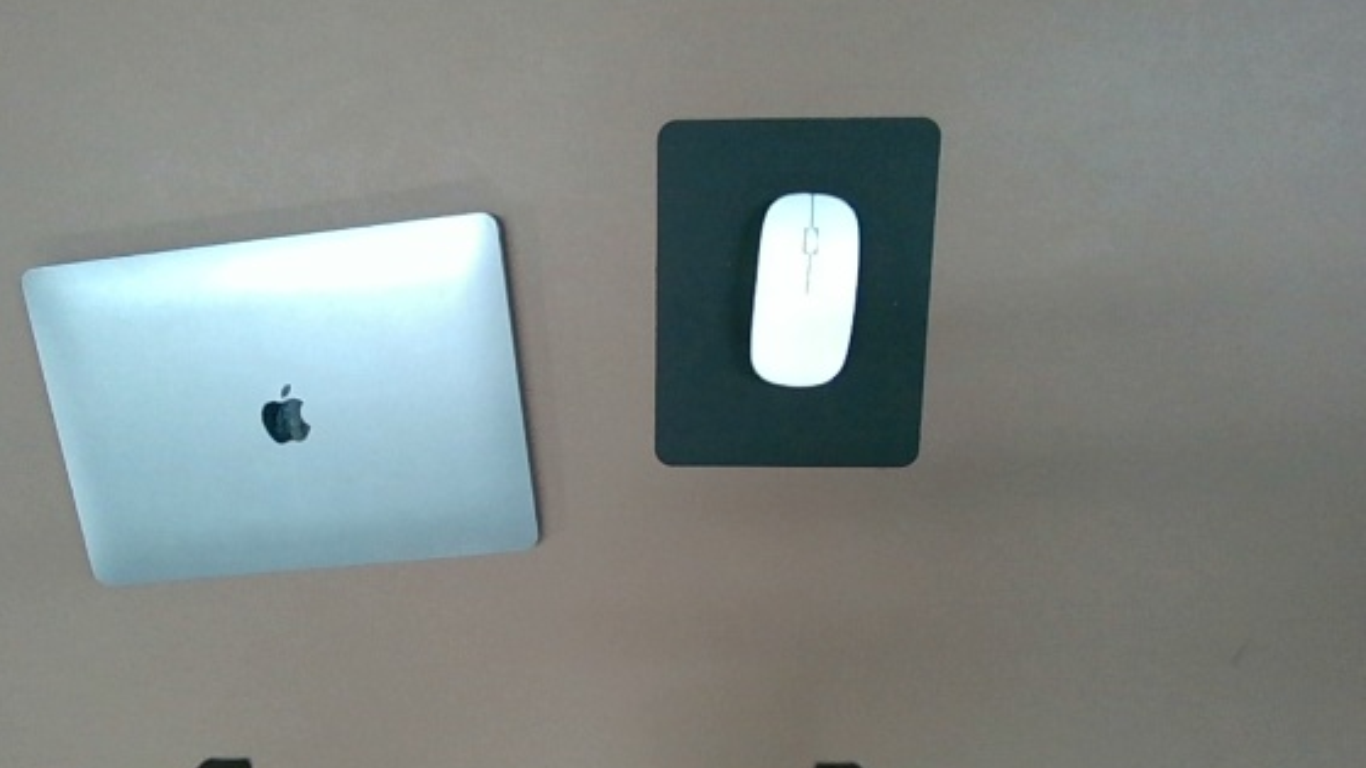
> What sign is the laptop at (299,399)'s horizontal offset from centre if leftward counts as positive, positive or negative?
positive
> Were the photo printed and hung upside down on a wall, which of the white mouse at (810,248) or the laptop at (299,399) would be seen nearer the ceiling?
the laptop
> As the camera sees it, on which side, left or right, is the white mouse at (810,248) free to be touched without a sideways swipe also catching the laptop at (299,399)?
right
